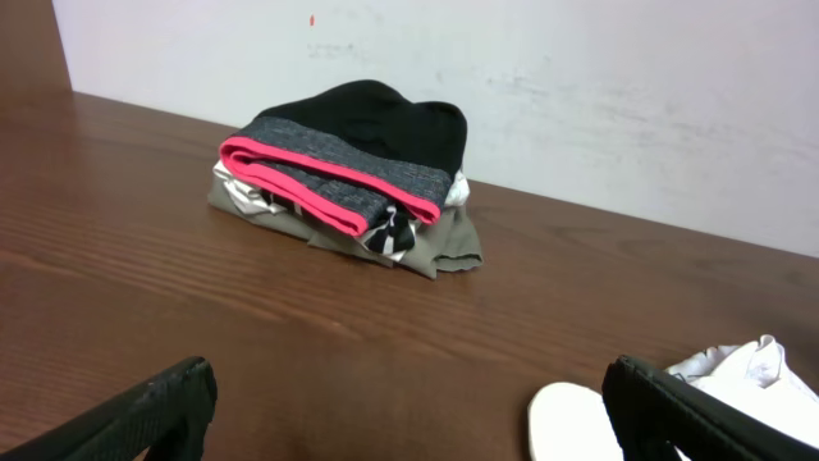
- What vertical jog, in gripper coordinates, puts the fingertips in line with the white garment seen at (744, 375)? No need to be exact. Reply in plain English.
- The up/down offset of the white garment seen at (744, 375) from the tool axis, in gripper coordinates, is 0.16 m down.
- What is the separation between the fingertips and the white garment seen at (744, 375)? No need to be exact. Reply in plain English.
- Distance from the claw tips to the white garment seen at (744, 375) is estimated at 0.33 m.
